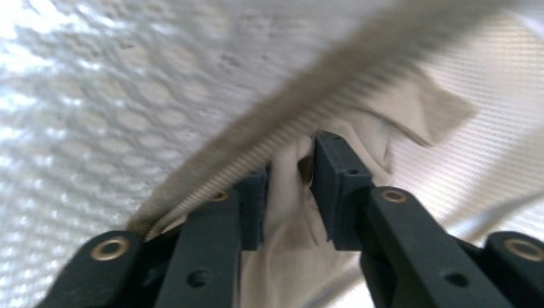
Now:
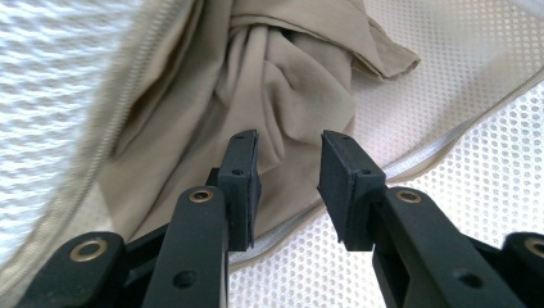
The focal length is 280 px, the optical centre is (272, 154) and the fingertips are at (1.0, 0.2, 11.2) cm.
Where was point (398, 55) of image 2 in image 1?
[447, 108]
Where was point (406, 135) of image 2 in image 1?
[442, 201]
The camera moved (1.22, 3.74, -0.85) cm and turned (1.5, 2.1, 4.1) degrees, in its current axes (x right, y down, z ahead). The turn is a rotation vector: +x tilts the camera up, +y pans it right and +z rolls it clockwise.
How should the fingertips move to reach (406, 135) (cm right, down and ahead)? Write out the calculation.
Match in image 1: (442, 201)
Lens distortion: small
Corrected for the turn = (442, 201) rotated by (-1.5, -2.1, -4.1) degrees = (432, 196)
Parallax in y = 196 - 135 = 61 px
Pixels from centre = 196 - 154 = 42 px
Depth = (focal length * move down - pixels from centre * move ahead) / parallax = (280 * 3.74 - 42 * (-0.85)) / 61 = (1047.2 - (-35.7)) / 61 = 1082.9 / 61 = 17.8 cm
Right of the camera = (x - centre x) * depth / focal length = (406 - 272) * 17.8 / 280 = 8.5 cm
Down from the camera = (y - centre y) * depth / focal length = (135 - 154) * 17.8 / 280 = -1.2 cm
From the fingertips = (right, down, depth) - fingertips = (8.5, -1.2, 17.8) - (1.0, 0.2, 11.2) = (7.5, -1.4, 6.6) cm
Would the fingertips close on that exact spot? no
